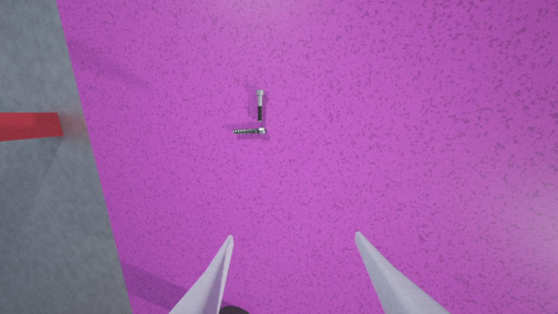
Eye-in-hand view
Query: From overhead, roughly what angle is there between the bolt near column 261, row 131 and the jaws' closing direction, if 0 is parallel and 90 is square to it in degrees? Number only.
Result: 2
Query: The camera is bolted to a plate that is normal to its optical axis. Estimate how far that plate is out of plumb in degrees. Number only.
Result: 71
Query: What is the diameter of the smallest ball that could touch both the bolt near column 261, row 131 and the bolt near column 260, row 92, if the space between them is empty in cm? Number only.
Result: 0.7
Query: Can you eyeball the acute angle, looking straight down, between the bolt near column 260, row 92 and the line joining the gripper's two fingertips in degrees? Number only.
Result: 86
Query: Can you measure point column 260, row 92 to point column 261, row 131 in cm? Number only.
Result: 5.3
